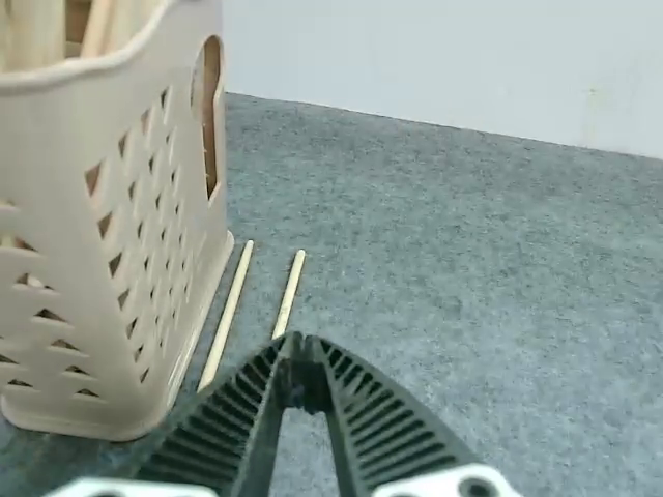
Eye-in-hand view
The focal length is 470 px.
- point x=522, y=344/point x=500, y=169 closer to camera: point x=522, y=344
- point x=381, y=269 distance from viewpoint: 0.34 m
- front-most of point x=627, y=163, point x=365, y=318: point x=365, y=318
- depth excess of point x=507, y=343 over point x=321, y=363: 0.18 m
